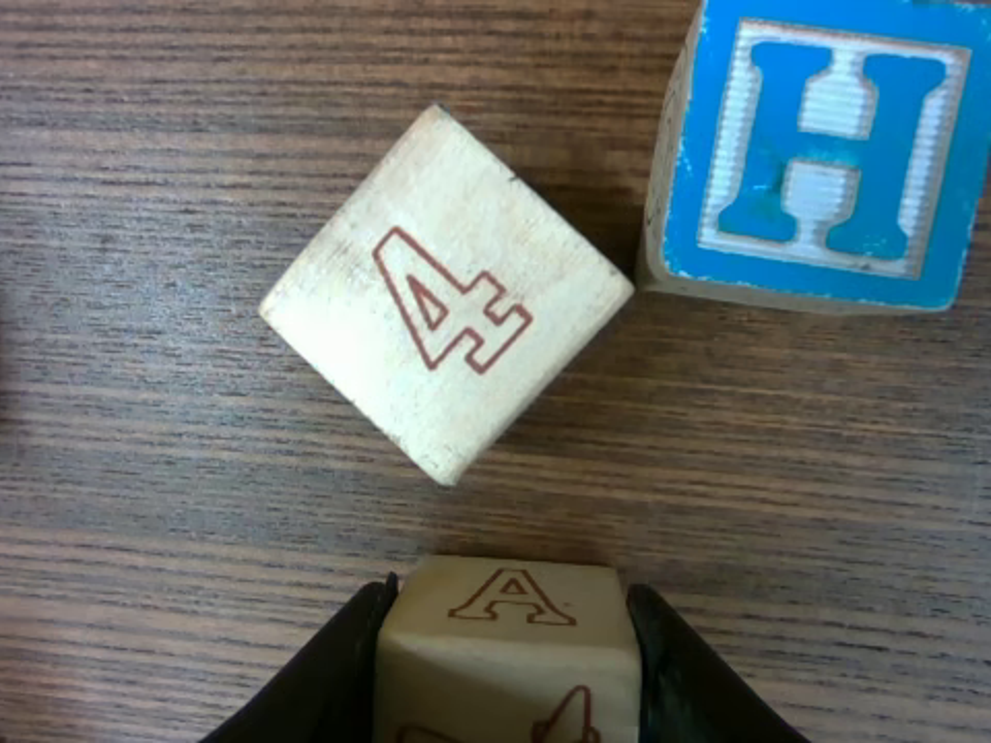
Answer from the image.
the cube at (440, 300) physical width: 2.9 cm
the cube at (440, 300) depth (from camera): 7.2 cm
